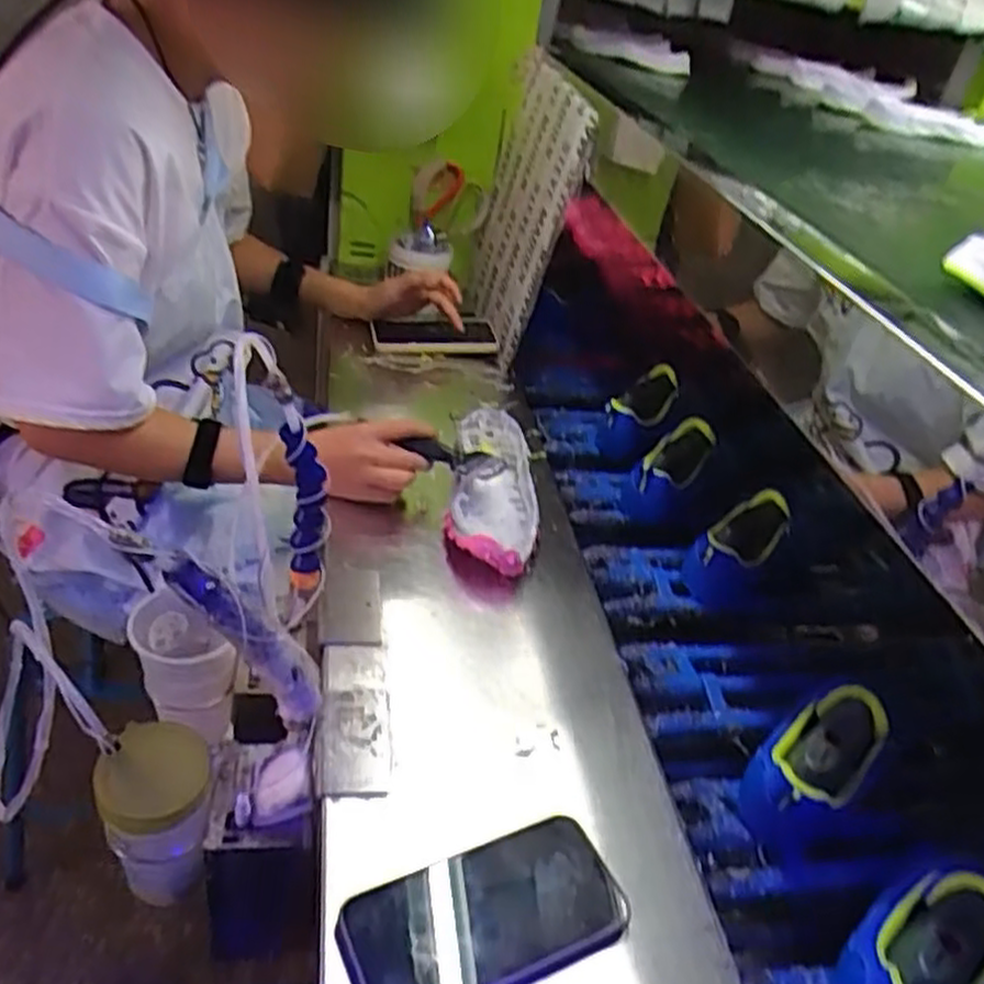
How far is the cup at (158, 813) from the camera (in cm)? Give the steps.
Edge pixels: (151, 721), (151, 905)
Real span parallel to the image plane ≈ 13.4 cm
Span in pixels = 905 - 721 = 184 px
Focal length ≈ 820 px
Depth = focal length * real span / span in pixels = 820 * 13.4 / 184 = 59.7 cm
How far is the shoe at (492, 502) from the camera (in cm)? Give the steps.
Edge pixels: (506, 412), (485, 564)
Real span parallel to the image plane ≈ 15.5 cm
Span in pixels = sqrt((506 - 485)^2 + (564 - 412)^2) = 153 px
Depth = focal length * real span / span in pixels = 820 * 15.5 / 153 = 83.1 cm
